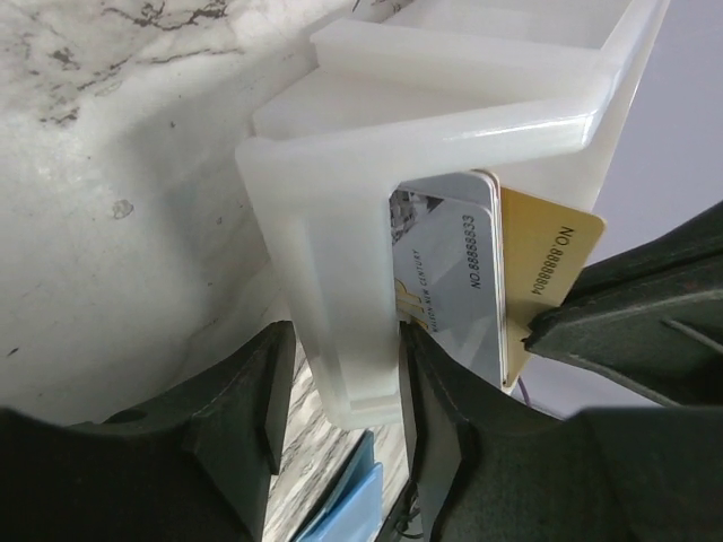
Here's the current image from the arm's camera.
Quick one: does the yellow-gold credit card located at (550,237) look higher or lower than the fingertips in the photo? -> higher
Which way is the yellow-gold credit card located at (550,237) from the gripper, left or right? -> right
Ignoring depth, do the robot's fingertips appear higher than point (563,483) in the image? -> yes
